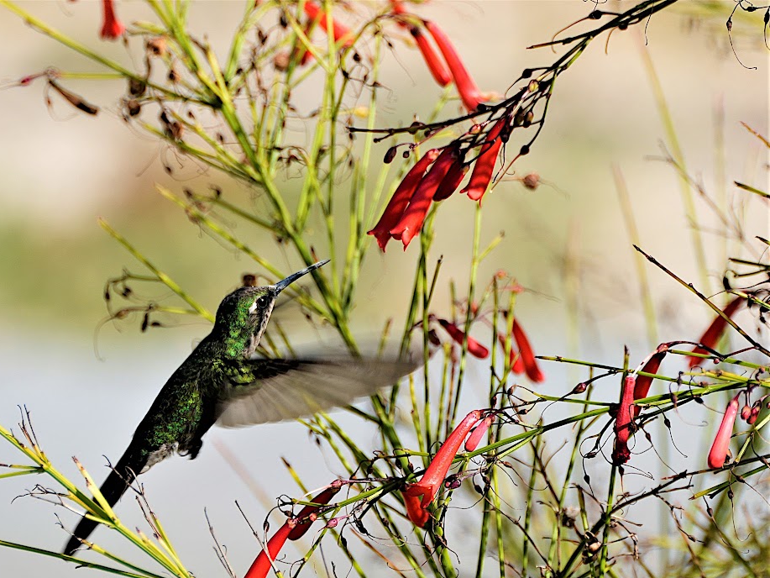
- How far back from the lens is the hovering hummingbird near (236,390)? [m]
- Maybe 0.432 metres.
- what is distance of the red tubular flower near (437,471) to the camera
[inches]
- Maybe 13.1 inches.
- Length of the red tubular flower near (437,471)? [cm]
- 2.7 centimetres end to end.
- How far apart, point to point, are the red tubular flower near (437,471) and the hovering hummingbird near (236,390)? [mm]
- About 110 millimetres, straight-line.
